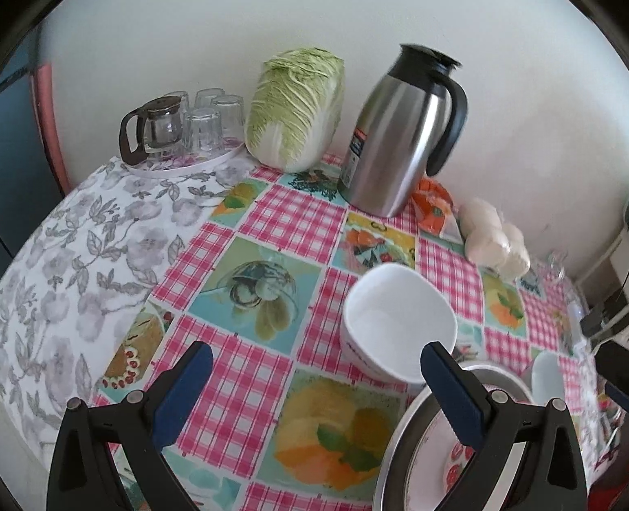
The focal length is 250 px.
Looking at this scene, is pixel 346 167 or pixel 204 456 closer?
pixel 204 456

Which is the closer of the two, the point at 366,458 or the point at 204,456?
the point at 204,456

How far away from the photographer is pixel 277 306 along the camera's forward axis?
0.26 m

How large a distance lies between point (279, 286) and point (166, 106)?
378mm

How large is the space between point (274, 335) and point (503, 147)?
1.867ft

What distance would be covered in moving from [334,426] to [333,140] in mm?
506

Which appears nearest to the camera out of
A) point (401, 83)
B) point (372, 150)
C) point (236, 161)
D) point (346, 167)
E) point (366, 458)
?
point (366, 458)

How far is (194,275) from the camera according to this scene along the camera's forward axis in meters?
0.26

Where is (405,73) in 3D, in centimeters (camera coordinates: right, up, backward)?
(11.7, 23.9, -24.6)

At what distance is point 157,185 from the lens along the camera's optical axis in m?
0.34

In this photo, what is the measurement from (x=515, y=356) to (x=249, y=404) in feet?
1.23

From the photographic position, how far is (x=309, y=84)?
0.28 metres

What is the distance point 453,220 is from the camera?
0.37m

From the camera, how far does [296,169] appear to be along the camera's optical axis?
399mm

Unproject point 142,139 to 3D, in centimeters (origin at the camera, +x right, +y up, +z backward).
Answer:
(-31.6, 22.1, -34.7)

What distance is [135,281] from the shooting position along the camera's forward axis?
0.23 m

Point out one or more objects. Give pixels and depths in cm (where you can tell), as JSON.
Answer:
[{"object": "small glass pot", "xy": [169, 127]}, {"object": "squarish bowl", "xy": [397, 322], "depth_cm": 26.6}]

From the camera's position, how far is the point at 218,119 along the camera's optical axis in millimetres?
365
